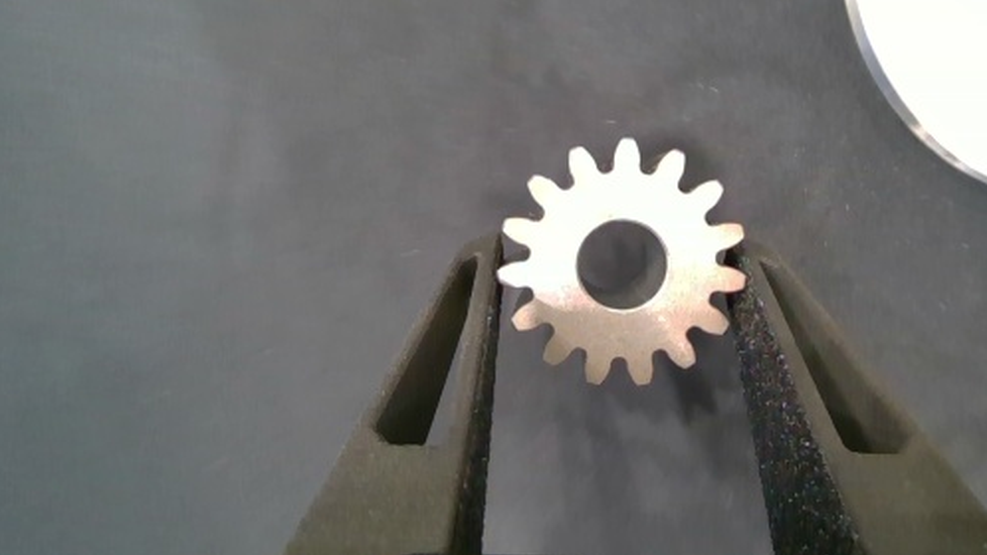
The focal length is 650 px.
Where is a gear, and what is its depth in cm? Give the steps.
Location: (635, 197)
Edge pixels: (618, 356), (627, 139)
Apparent span = √((627 − 618)² + (356 − 139)²) = 217 px
Physical span ≈ 3.6 cm
Depth = focal length × physical span / apparent span = 650 × 3.6 / 217 = 10.8 cm
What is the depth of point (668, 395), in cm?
17.5
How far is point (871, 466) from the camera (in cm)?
7.3
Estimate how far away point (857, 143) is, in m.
0.164
